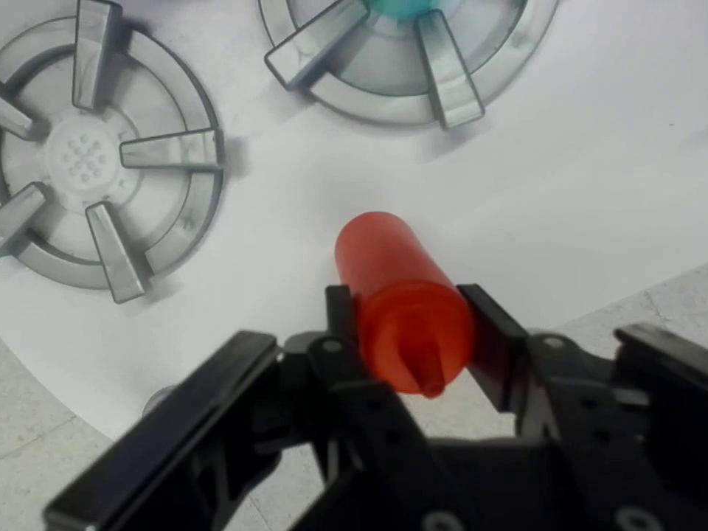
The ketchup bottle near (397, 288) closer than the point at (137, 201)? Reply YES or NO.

YES

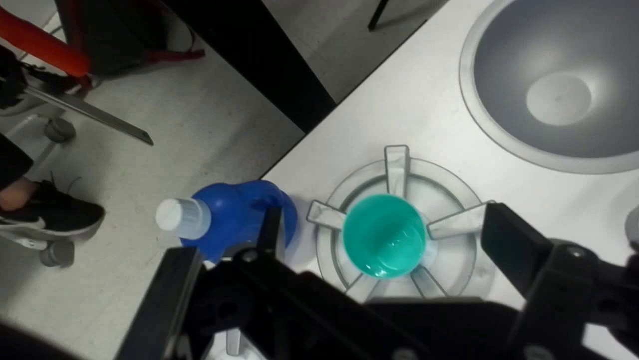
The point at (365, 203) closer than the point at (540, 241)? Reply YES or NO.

NO

